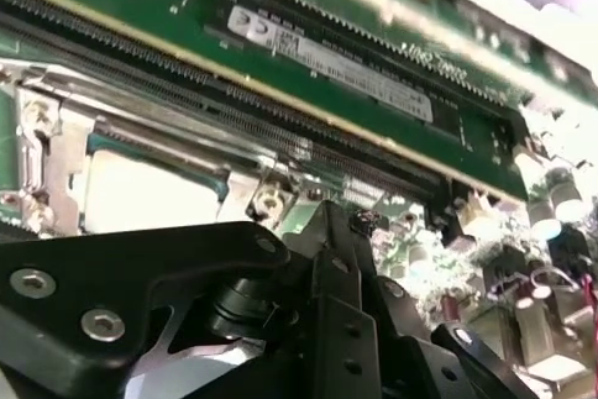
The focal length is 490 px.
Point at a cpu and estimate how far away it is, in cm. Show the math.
Location: (143, 192)
Opposite edges: (84, 191), (215, 191)
Size in the image = 215 − 84 = 131 px
Actual size ≈ 4.3 cm
Distance = focal length × actual size ÷ size in the image = 490 × 4.3 ÷ 131 = 16.1 cm
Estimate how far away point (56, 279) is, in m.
0.07
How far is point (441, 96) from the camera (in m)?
0.12
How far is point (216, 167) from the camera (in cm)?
14.5
